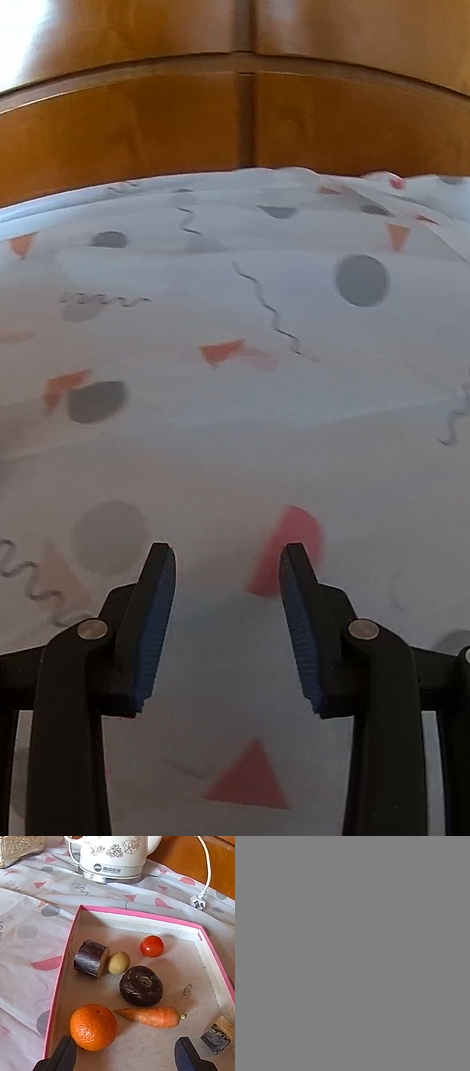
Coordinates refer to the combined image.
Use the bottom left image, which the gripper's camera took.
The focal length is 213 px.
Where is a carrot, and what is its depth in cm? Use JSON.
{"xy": [149, 1017], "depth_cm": 19.3}
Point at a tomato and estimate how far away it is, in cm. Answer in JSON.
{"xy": [152, 946], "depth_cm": 25.3}
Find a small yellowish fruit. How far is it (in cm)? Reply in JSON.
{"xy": [118, 962], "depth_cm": 21.9}
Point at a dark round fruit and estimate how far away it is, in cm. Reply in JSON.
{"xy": [141, 985], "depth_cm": 20.3}
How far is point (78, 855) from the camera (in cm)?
43.4
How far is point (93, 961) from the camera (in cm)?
20.4
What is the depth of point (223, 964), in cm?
30.3
